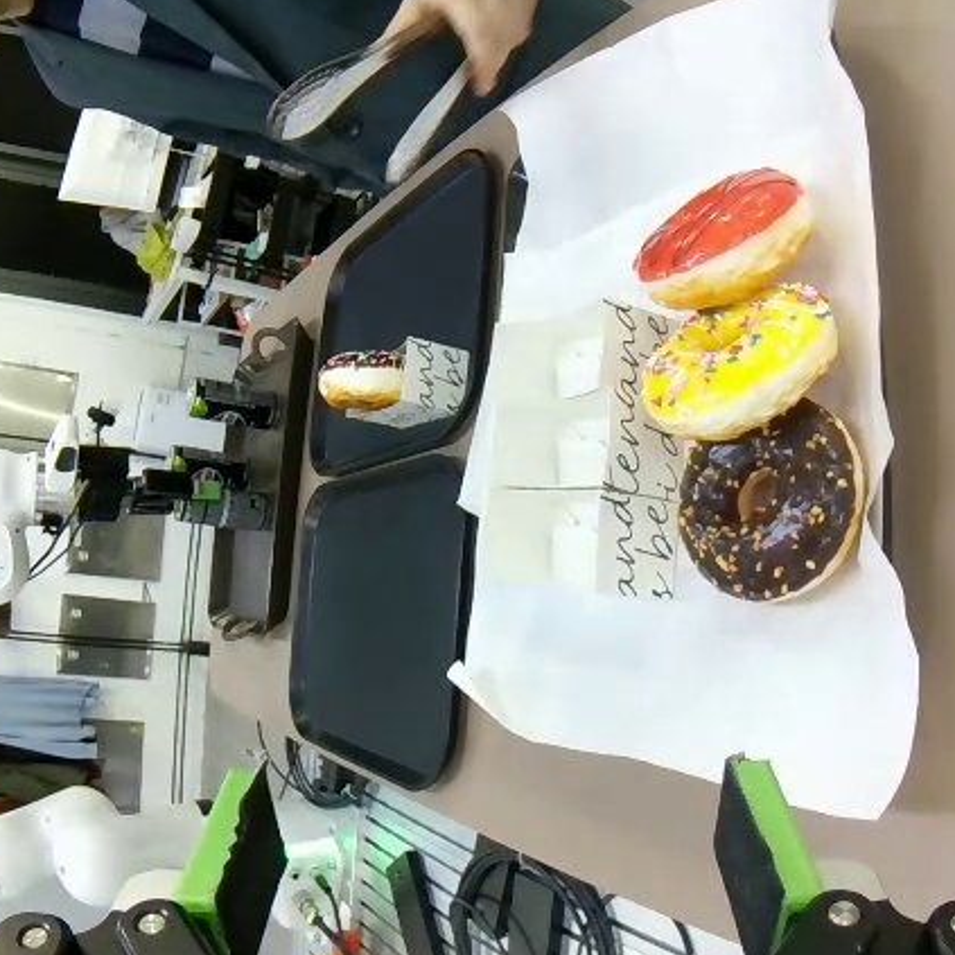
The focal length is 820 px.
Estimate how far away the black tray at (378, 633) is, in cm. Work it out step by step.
Real size ≈ 27.1 cm
Edges: (370, 770), (389, 468)
Size in pixels = √((389 − 370)² + (770 − 468)²) = 303 px
Distance = focal length × real size / size in pixels = 820 × 27.1 / 303 = 73.3 cm
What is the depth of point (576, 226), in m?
0.50
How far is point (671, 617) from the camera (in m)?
0.41
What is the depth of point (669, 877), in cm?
41.0
